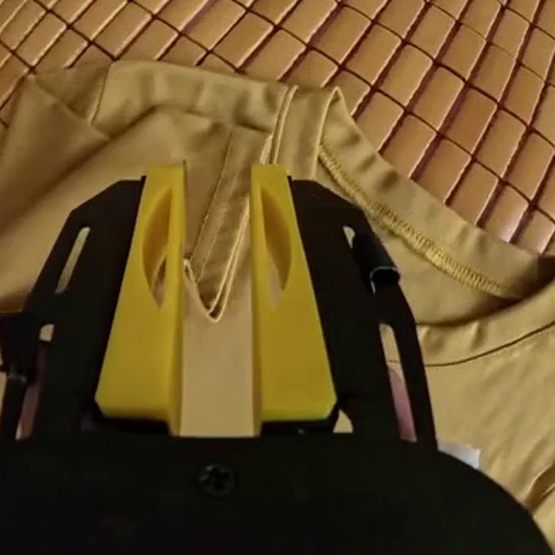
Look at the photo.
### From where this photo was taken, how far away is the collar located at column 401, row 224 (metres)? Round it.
That's 0.22 m.

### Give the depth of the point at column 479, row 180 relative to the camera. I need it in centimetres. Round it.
22 cm.

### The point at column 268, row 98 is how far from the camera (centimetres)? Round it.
22 cm, roughly.

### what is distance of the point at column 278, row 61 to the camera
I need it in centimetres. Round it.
The depth is 22 cm.

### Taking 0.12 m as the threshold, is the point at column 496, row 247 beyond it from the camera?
Yes.

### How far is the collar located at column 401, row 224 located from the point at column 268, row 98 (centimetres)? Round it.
~11 cm

